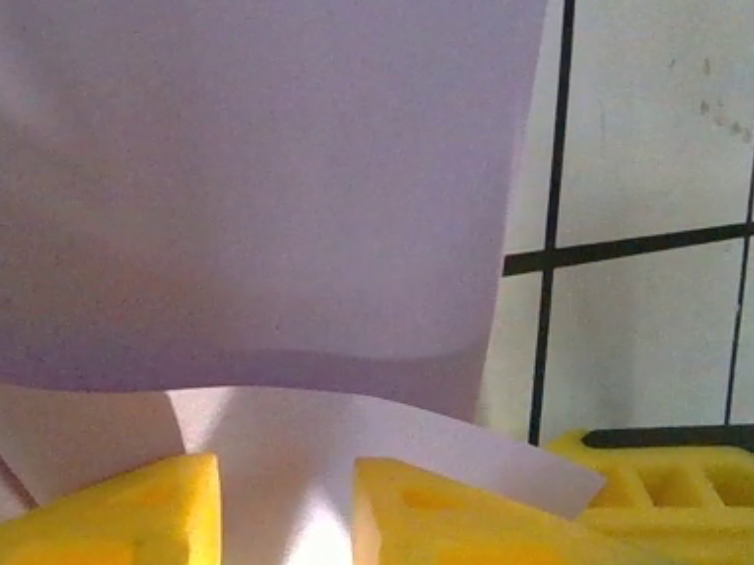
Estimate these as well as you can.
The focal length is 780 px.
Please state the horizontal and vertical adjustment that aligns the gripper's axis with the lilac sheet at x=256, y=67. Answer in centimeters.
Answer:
Left 0.4 cm / up 4.4 cm
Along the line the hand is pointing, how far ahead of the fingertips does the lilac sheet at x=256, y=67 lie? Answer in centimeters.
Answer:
About 3.1 cm
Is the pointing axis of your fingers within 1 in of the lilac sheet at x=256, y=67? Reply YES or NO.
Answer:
NO
